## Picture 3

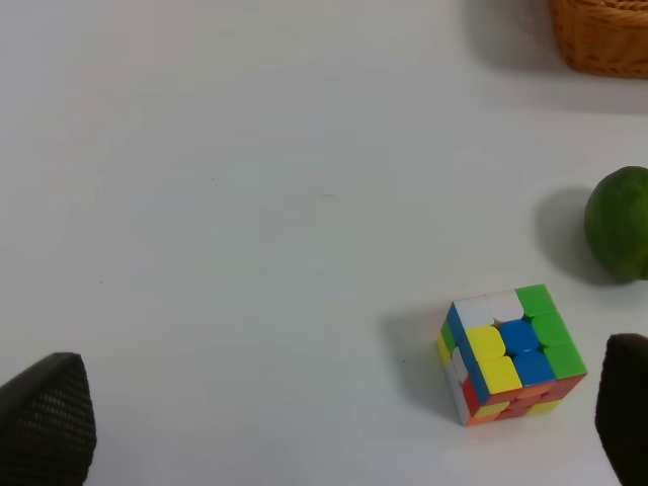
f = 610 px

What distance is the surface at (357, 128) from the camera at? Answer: ~41.2 centimeters
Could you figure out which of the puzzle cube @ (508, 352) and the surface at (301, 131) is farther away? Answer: the surface at (301, 131)
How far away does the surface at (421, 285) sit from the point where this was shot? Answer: ~35.5 centimeters
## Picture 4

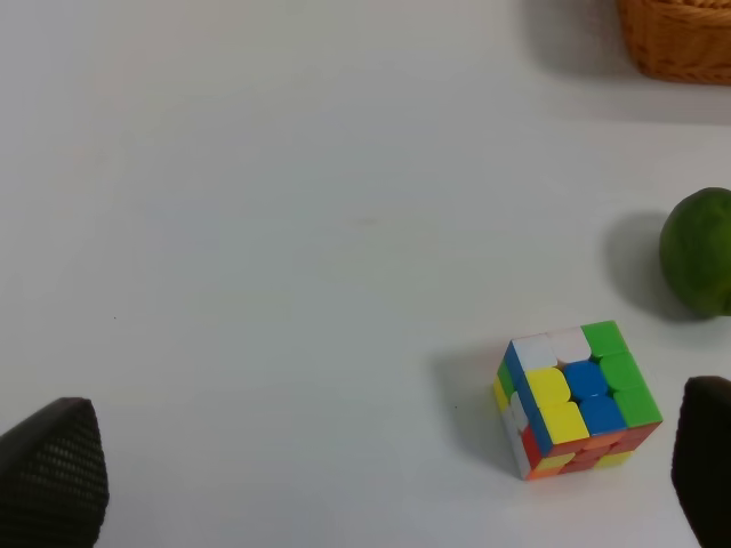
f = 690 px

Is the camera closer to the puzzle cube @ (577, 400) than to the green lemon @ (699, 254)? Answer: yep
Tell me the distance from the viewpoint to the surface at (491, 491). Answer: ~29.9 centimeters
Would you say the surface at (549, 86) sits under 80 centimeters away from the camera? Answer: yep
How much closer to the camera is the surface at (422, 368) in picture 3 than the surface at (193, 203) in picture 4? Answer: 6.9 centimeters
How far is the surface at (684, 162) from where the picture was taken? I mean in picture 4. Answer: ~40.6 centimeters
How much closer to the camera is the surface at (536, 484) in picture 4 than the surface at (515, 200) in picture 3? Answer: 7.9 centimeters
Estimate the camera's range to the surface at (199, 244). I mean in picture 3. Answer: ~37.3 centimeters
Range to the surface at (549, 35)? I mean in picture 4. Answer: ~47.1 centimeters
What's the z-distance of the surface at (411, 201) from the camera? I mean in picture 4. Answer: ~39.3 centimeters
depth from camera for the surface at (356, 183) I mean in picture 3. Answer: ~39.1 centimeters
